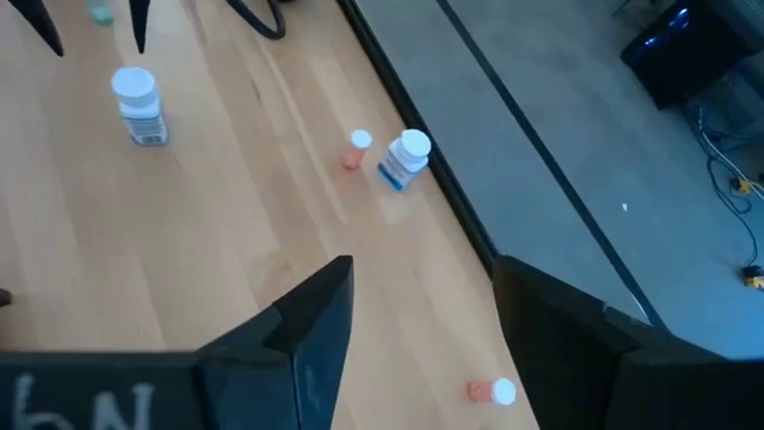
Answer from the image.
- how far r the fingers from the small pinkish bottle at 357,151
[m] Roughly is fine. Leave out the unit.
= 0.39
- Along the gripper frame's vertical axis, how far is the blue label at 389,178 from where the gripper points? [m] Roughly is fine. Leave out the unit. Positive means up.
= -0.08
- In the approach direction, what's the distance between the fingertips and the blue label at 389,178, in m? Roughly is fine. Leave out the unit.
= 0.41
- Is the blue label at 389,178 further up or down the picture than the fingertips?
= up
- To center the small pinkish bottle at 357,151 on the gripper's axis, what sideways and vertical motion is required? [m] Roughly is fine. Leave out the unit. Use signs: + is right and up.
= -0.04, -0.04
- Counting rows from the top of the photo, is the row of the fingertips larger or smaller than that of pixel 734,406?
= smaller
